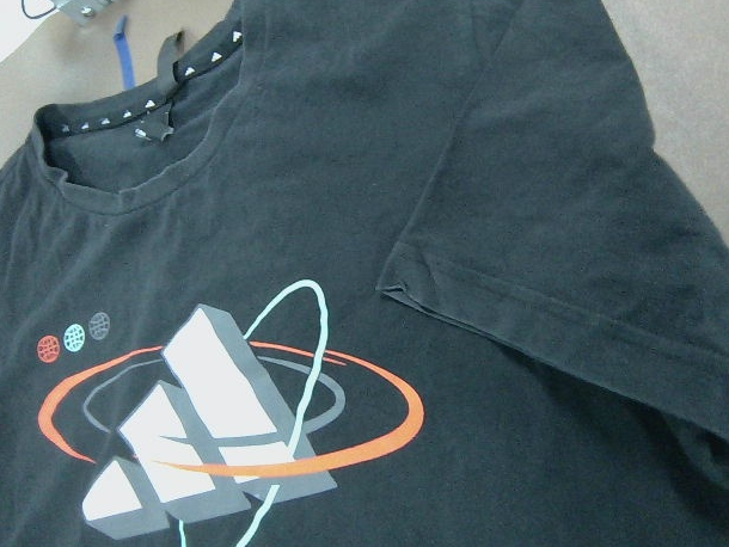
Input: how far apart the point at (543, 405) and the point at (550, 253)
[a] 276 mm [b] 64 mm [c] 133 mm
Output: [b] 64 mm
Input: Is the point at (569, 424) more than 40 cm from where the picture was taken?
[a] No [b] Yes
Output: [a] No
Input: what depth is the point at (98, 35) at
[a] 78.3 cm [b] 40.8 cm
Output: [b] 40.8 cm
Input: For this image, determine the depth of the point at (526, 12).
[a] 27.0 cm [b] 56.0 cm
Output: [a] 27.0 cm
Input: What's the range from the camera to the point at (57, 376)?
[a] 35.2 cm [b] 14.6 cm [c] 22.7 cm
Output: [a] 35.2 cm
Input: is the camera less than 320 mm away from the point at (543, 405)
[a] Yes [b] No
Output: [a] Yes
